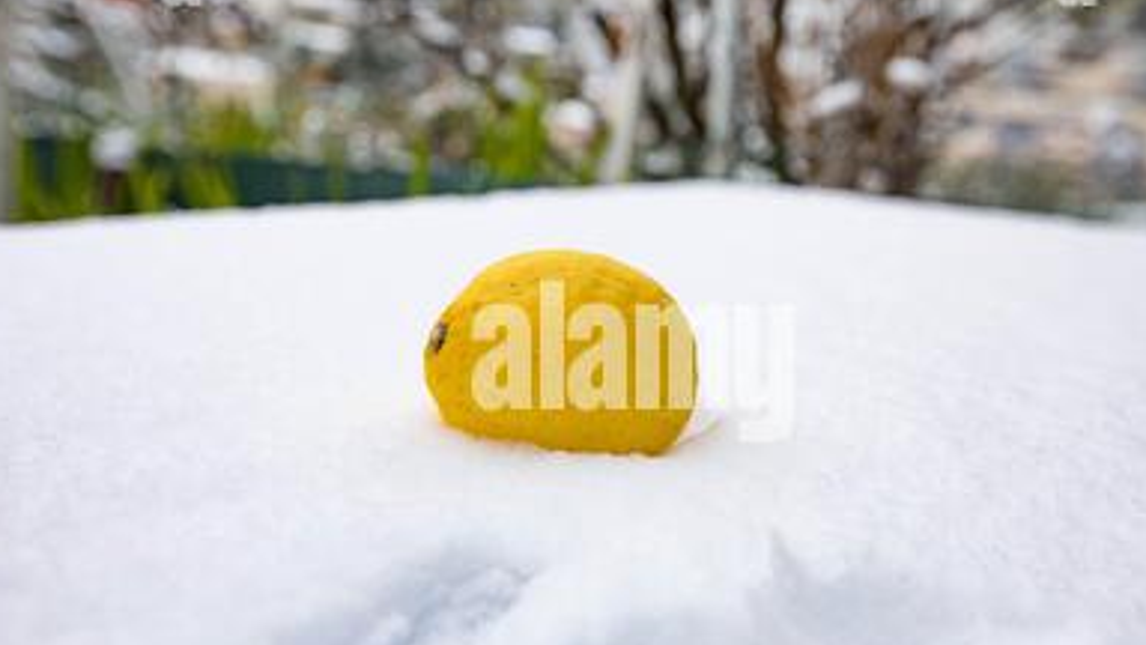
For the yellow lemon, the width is six centimetres.
